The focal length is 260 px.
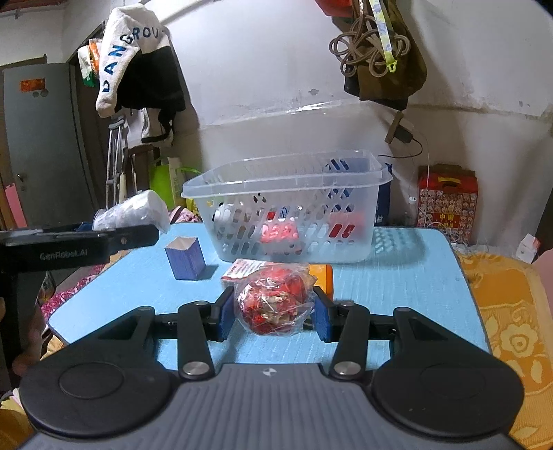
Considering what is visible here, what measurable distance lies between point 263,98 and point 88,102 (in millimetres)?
1918

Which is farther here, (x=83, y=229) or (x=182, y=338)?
(x=83, y=229)

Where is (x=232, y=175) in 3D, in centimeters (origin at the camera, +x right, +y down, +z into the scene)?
(-7.7, -10.5, 47.4)

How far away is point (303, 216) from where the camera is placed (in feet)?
1.04

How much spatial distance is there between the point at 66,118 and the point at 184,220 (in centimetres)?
191.5

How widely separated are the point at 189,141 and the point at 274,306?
4.355ft

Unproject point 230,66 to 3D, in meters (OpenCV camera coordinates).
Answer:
(-0.199, -0.762, 1.003)

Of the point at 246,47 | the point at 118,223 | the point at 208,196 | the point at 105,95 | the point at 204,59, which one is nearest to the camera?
the point at 118,223

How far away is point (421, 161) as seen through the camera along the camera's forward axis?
0.86m

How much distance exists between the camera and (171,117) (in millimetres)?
1132

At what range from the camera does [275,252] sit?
0.35m

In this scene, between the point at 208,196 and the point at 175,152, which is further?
the point at 175,152

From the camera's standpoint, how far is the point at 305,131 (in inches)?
39.67

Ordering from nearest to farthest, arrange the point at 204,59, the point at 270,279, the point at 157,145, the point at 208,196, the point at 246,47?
the point at 270,279, the point at 208,196, the point at 246,47, the point at 204,59, the point at 157,145

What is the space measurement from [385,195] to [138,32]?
53.06 inches

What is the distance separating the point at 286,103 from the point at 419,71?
57.2cm

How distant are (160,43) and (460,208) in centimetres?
161.3

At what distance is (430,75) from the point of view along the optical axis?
0.70 meters

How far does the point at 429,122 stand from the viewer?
78.2 centimetres

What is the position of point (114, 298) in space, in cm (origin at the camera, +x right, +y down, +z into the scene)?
(-23.8, 10.0, 32.4)

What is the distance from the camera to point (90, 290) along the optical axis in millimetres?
347

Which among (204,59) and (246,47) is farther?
(204,59)

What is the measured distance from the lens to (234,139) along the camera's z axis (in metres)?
1.15
